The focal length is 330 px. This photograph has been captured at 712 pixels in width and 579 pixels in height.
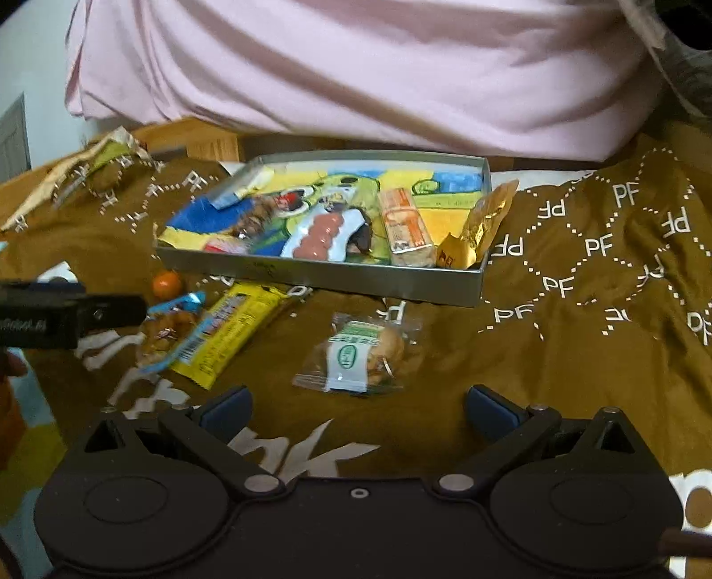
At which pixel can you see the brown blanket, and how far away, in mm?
[578,338], 190 mm

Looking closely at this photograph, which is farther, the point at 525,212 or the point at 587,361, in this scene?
the point at 525,212

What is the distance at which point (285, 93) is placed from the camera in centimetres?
41.0

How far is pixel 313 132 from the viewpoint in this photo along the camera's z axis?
1.442ft

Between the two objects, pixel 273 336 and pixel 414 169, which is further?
pixel 414 169

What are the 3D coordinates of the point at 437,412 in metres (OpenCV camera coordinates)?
(0.038, 0.051, 0.154)

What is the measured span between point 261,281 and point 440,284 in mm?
164

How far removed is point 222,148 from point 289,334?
429 millimetres

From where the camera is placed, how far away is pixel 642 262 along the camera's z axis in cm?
21.9

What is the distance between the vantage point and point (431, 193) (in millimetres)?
383

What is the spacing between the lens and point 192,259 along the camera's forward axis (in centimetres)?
31.2

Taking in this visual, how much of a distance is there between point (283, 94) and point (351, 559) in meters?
0.525

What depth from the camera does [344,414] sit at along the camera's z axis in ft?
0.569

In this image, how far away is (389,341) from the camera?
200 millimetres

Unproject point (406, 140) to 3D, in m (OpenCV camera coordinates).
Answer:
(0.064, -0.230, 0.414)

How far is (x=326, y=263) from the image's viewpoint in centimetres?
25.7

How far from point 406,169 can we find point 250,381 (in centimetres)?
34.7

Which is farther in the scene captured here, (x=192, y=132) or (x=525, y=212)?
(x=192, y=132)
